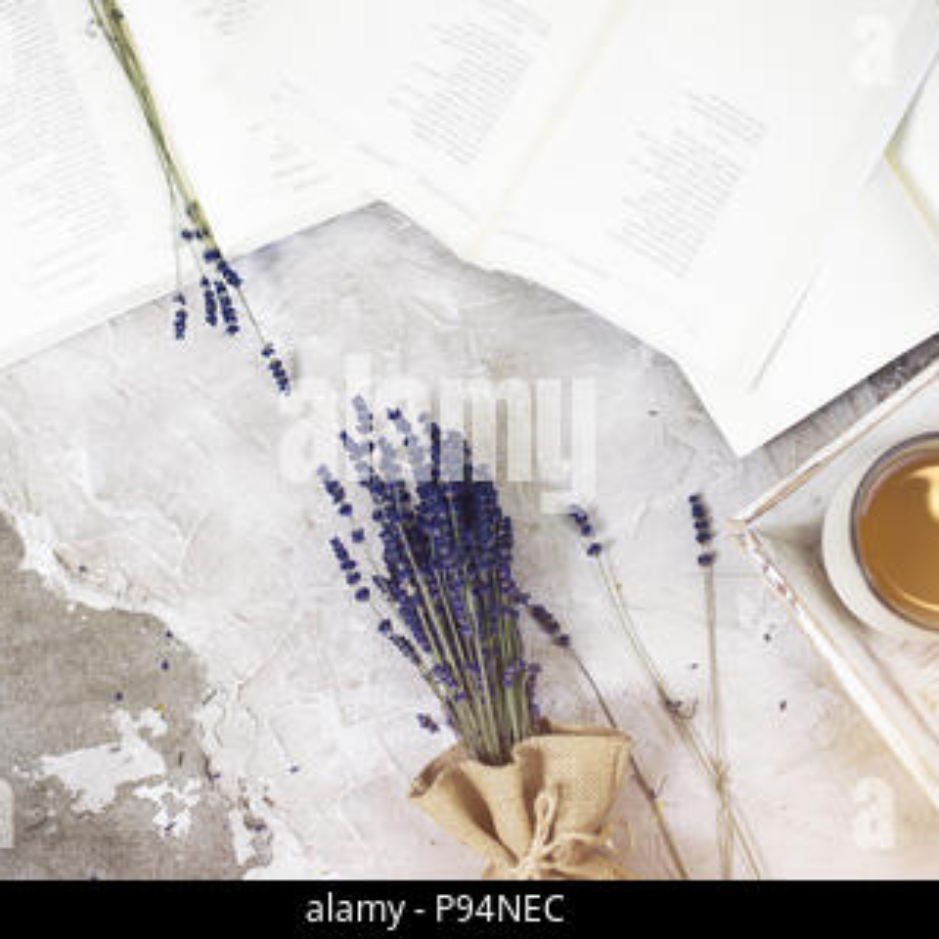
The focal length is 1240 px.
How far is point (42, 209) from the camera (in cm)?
55.9
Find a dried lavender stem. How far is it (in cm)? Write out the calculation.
Position in the image: (679, 723)
Edges: (597, 558), (761, 875)
Size in the image = sqrt((761 - 597)**2 + (875 - 558)**2) = 357 px
Real size ~ 15.7 cm
Distance = focal length * real size / size in the image = 1240 * 15.7 / 357 = 54.5 cm
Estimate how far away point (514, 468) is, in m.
0.559
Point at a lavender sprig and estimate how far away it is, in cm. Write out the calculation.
Position in the image: (670, 705)
Edges: (582, 509), (755, 875)
Size in the image = sqrt((755 - 582)**2 + (875 - 509)**2) = 405 px
Real size ~ 17.8 cm
Distance = focal length * real size / size in the image = 1240 * 17.8 / 405 = 54.5 cm
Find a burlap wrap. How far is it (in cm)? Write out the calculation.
Position in the image: (535, 805)
Edges: (418, 805), (611, 805)
Size in the image = 611 - 418 = 193 px
Real size ~ 7.9 cm
Distance = focal length * real size / size in the image = 1240 * 7.9 / 193 = 50.8 cm
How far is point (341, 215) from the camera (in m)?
0.561
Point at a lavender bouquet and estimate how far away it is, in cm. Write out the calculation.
Position in the image: (473, 652)
Edges: (362, 400), (567, 875)
Size in the image = sqrt((567 - 362)**2 + (875 - 400)**2) = 517 px
Real size ~ 21.6 cm
Distance = focal length * real size / size in the image = 1240 * 21.6 / 517 = 51.8 cm
